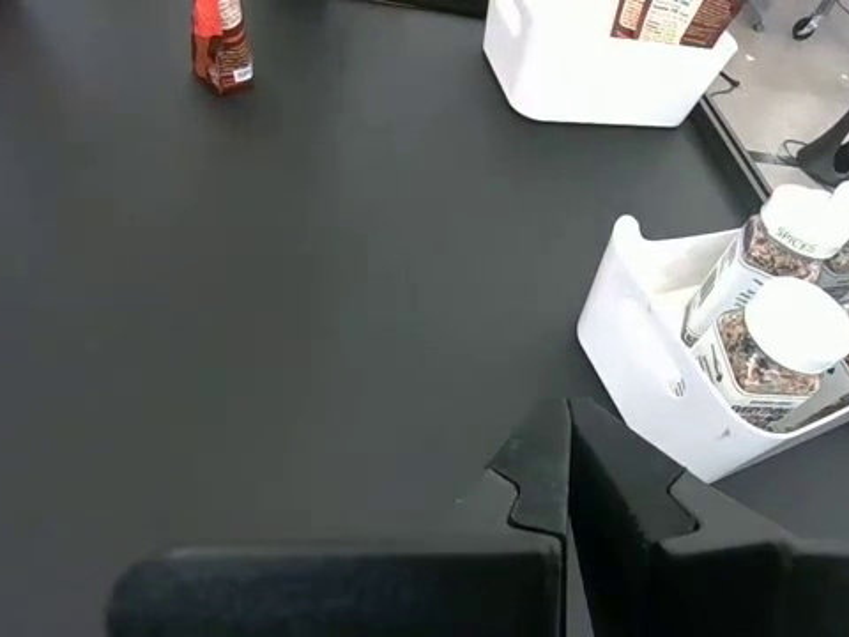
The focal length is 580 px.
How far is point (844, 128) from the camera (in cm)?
212.9
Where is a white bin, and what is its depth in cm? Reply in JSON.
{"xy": [582, 76], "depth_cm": 46.2}
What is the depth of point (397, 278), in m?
0.345
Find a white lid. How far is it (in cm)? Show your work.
Location: (798, 324)
Opposite edges: (759, 292), (839, 359)
Size in pixels = sqrt((839 - 759)**2 + (359 - 292)**2) = 104 px
Actual size ~ 4.3 cm
Distance from the camera = focal length * actual size / size in pixels = 580 * 4.3 / 104 = 24.0 cm
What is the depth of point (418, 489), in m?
0.273
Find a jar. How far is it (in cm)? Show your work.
Location: (766, 351)
Opposite edges: (726, 399), (824, 292)
Size in pixels = sqrt((824 - 726)**2 + (399 - 292)**2) = 145 px
Actual size ~ 6.5 cm
Distance from the camera = focal length * actual size / size in pixels = 580 * 6.5 / 145 = 26.0 cm
